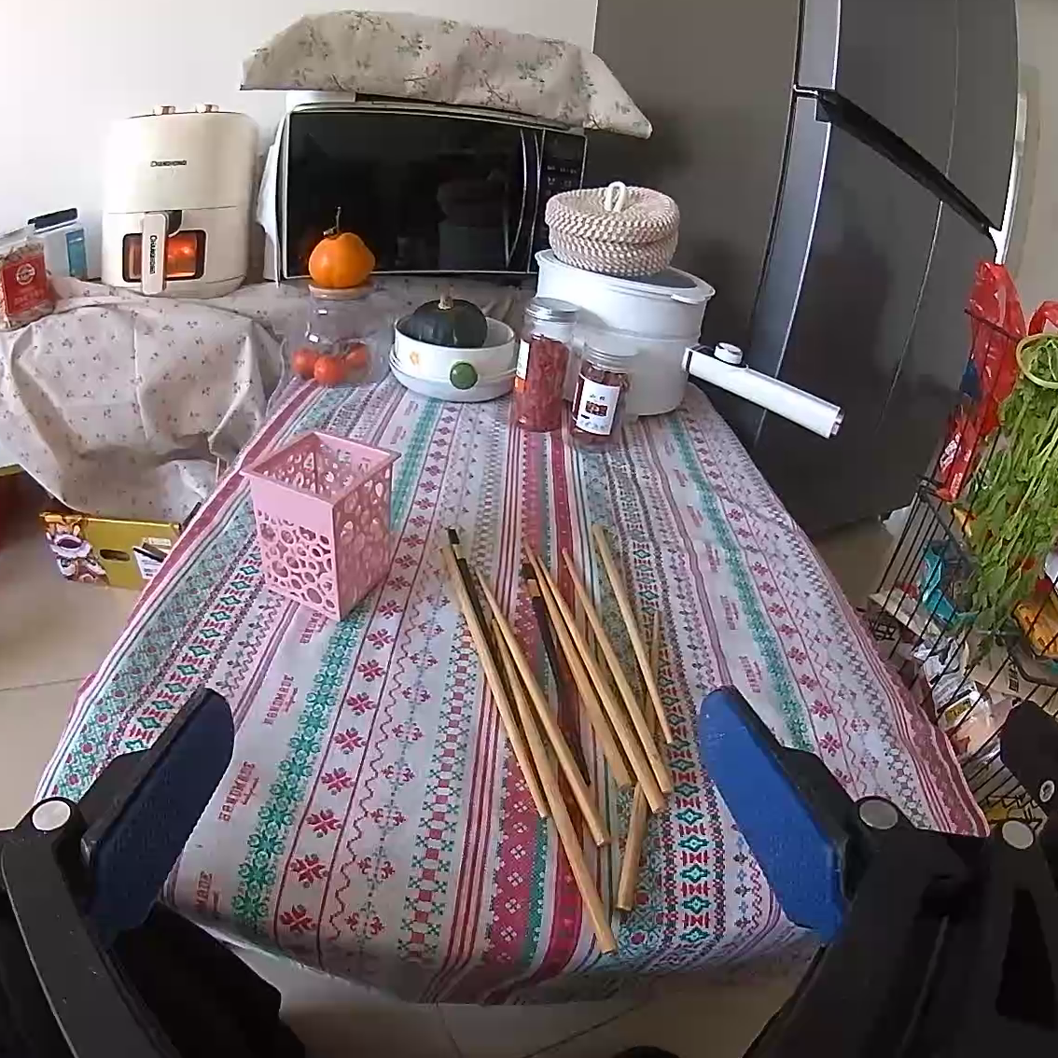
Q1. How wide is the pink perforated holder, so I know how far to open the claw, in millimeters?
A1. 94 millimetres

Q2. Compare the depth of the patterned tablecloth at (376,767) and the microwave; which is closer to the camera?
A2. the patterned tablecloth

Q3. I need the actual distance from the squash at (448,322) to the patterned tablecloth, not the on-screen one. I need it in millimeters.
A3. 543 millimetres

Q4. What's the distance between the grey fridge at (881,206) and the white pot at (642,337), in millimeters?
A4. 511 millimetres

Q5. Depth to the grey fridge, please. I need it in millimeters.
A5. 606 millimetres

